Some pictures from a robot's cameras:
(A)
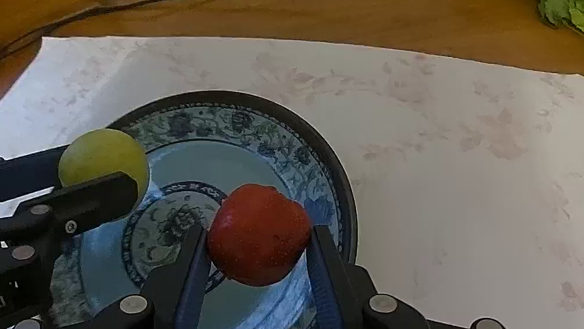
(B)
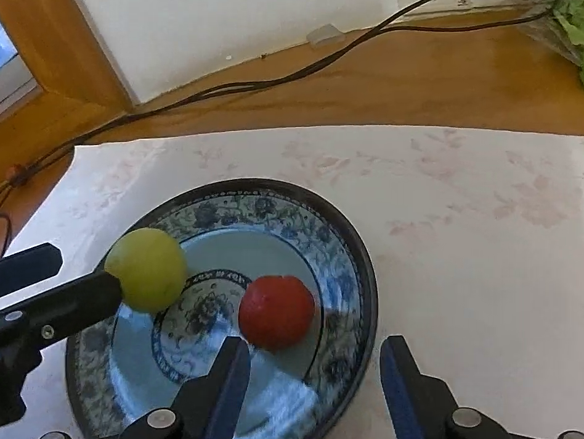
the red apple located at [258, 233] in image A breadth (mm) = 30
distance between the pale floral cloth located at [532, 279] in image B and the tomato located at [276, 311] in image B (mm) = 121
